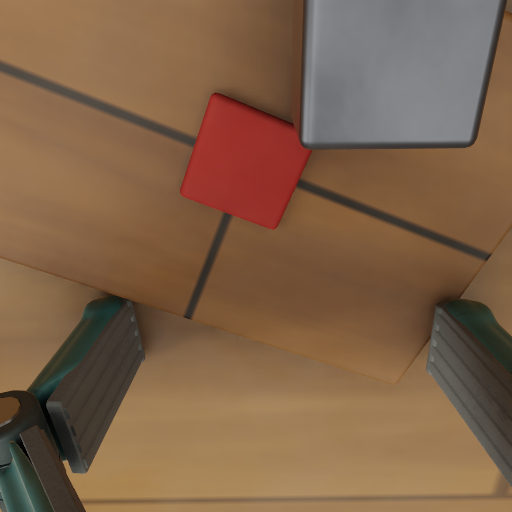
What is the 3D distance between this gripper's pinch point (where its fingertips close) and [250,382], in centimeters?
3.0

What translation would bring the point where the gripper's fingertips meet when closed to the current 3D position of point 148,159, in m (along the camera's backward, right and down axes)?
(0.030, -0.036, -0.045)

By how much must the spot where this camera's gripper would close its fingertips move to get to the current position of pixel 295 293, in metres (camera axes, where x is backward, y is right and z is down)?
(0.013, 0.001, -0.011)

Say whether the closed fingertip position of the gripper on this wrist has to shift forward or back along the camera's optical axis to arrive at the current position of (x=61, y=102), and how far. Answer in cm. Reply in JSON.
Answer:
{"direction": "back", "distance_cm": 3.6}

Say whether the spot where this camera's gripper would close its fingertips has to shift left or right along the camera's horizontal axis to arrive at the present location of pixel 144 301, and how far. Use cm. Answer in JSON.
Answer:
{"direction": "left", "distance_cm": 4.2}

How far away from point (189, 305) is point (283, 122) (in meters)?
0.06

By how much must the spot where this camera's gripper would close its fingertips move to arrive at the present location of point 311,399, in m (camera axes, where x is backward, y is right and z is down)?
(-0.019, 0.009, 0.029)

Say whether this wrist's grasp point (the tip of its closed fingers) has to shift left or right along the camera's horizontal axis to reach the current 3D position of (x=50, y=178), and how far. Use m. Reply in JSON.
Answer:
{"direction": "left", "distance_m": 0.061}

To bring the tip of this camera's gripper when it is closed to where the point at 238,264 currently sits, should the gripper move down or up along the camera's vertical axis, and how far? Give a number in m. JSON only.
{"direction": "up", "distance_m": 0.019}

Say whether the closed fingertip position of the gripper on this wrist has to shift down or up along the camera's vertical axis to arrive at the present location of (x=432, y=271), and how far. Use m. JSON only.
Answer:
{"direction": "up", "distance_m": 0.018}

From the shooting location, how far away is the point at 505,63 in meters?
0.09

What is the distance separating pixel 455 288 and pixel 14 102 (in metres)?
0.12

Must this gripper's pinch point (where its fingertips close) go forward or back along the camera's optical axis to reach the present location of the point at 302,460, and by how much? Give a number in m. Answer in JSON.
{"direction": "forward", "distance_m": 0.034}

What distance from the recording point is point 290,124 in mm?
98

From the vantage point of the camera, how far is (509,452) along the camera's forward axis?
0.09 meters

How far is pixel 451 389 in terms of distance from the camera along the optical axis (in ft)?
0.38

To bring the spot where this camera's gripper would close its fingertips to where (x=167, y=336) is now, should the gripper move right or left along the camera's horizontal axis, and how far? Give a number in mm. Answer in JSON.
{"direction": "left", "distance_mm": 39}

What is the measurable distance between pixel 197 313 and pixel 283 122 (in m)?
0.06

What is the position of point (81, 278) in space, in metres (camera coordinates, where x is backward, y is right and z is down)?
(-0.120, -0.048, 0.006)

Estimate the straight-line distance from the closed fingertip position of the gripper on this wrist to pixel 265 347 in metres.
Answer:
0.01
